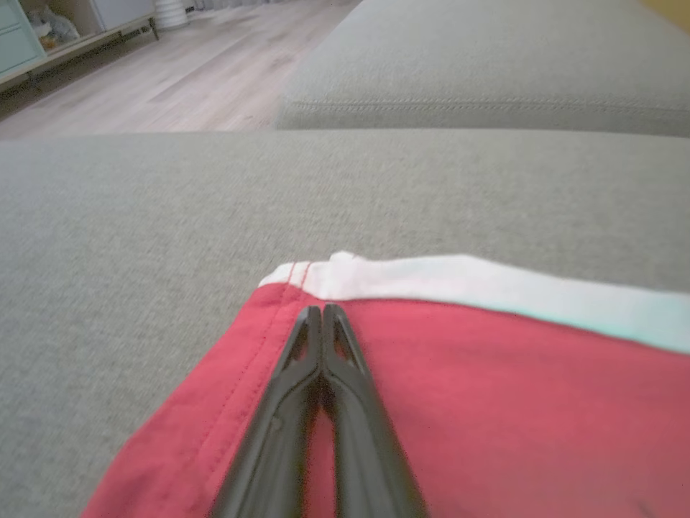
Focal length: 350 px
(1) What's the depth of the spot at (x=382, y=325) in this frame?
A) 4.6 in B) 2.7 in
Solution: A
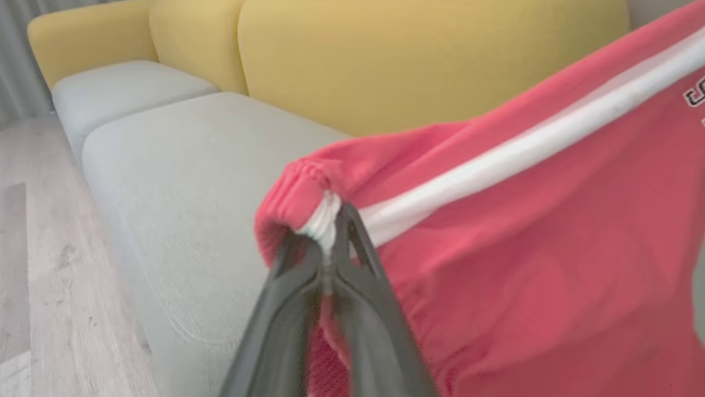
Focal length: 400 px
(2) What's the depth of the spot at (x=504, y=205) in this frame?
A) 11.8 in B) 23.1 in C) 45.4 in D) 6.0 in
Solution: D
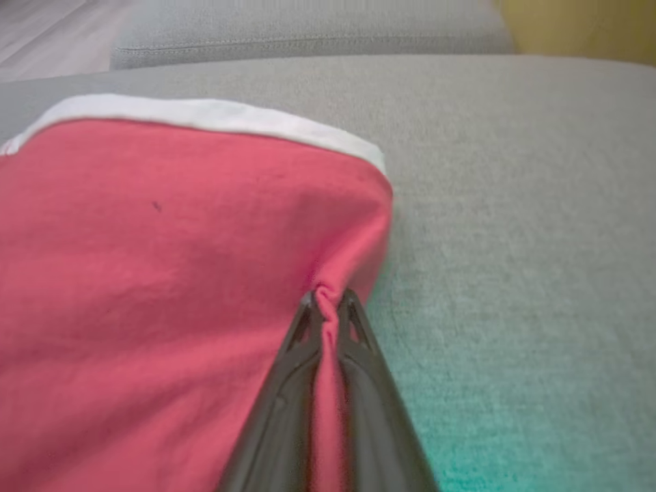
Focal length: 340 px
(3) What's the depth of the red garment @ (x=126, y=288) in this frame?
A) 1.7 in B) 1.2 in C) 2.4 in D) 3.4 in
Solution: D
